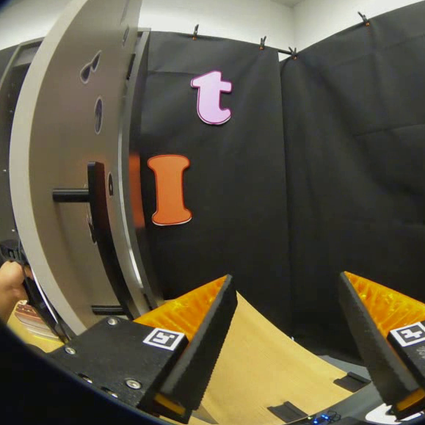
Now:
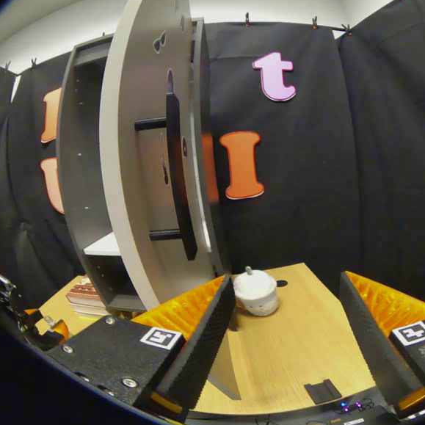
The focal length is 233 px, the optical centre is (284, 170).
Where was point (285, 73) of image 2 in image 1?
[222, 94]
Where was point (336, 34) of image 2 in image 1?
[281, 57]
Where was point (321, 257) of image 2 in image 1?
[251, 286]
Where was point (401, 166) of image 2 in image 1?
[331, 197]
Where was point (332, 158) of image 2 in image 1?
[261, 186]
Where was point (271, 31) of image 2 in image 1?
[217, 48]
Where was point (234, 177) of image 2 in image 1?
[161, 202]
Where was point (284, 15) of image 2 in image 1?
[234, 31]
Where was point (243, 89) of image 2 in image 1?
[177, 109]
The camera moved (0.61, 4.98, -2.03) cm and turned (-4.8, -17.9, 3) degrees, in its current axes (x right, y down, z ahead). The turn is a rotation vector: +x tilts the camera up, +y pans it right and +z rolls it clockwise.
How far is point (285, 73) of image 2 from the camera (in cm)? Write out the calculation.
Same point in image 1: (222, 94)
Lens distortion: too large to triangulate
Depth ≈ 91.6 cm
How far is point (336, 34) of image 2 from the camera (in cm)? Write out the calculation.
Same point in image 1: (281, 57)
Lens distortion: too large to triangulate
Depth ≈ 103.4 cm
